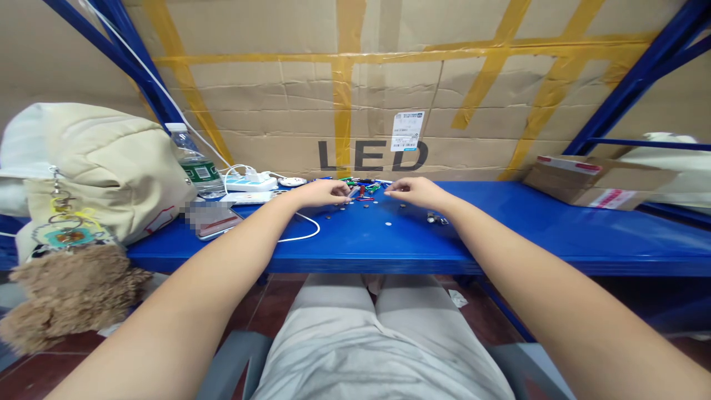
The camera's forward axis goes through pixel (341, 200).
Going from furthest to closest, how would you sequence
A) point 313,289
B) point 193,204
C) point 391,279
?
point 391,279
point 313,289
point 193,204

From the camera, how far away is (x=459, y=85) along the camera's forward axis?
410mm

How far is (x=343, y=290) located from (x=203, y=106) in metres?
0.721

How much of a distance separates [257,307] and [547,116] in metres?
1.482

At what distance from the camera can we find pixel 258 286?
3.284ft

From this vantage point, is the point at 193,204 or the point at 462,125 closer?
the point at 193,204

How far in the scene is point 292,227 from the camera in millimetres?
355

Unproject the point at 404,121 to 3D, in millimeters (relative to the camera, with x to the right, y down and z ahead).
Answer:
(169, -280, 470)

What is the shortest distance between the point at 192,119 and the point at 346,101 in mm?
421

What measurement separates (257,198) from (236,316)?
0.932 meters

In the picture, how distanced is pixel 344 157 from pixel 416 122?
22.9cm

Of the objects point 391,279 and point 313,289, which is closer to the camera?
point 313,289

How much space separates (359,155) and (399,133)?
0.133 m

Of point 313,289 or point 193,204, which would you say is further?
point 313,289

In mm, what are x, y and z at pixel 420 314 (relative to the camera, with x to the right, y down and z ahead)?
(170, 323, 375)

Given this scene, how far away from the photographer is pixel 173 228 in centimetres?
35.6

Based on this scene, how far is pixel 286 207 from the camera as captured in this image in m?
0.277

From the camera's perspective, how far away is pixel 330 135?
502mm

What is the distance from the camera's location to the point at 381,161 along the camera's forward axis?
0.550 metres

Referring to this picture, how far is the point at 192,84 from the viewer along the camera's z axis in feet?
1.366

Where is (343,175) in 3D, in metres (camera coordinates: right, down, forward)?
(0.008, -0.111, 0.578)

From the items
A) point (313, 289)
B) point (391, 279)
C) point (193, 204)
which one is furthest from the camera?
point (391, 279)

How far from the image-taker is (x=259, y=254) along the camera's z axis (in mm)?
227
